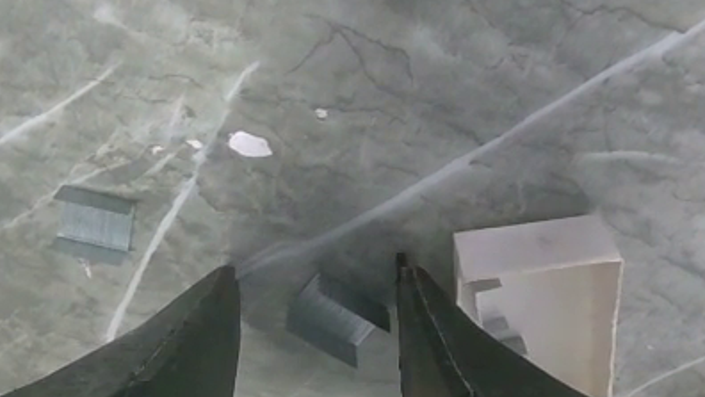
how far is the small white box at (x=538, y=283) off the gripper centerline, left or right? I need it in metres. Right: 0.047 metres.
